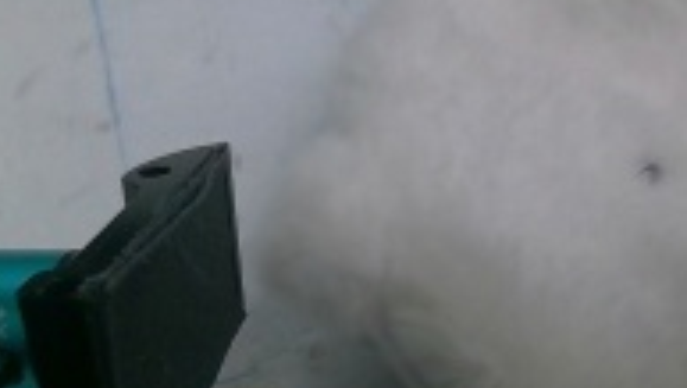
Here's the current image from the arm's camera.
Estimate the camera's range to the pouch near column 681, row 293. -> 4.6 in
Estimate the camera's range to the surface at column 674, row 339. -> 4.3 in
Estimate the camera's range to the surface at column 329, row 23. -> 6.9 in
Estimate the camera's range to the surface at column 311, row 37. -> 6.8 in
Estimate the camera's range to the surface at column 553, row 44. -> 6.5 in
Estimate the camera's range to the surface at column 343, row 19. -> 7.0 in
